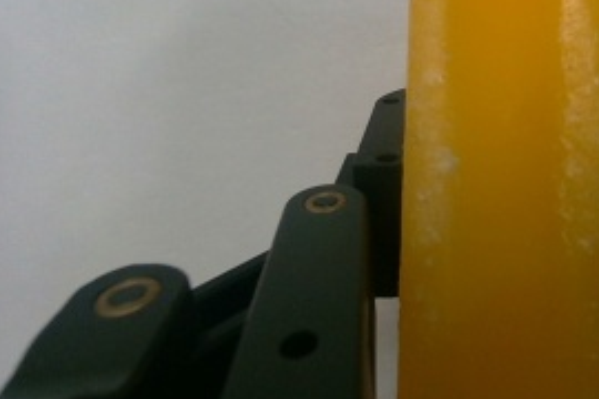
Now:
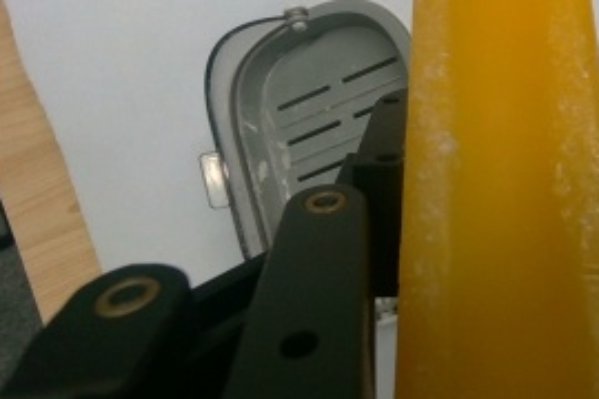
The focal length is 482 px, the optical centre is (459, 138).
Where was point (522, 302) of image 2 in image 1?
moved
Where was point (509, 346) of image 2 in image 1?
moved
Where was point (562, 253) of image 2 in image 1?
moved
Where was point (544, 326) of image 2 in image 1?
moved
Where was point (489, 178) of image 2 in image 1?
moved
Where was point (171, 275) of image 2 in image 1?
on the gripper
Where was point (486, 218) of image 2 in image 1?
moved
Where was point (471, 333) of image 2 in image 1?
moved
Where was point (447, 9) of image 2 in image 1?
moved
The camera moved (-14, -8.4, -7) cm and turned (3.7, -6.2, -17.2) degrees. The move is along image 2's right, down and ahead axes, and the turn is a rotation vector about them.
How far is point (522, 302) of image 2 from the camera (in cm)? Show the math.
Match in image 1: it moved, so can't triangulate
Estimated depth ≈ 6.7 cm
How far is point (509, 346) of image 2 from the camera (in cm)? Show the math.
Match in image 1: it moved, so can't triangulate
Estimated depth ≈ 6.5 cm
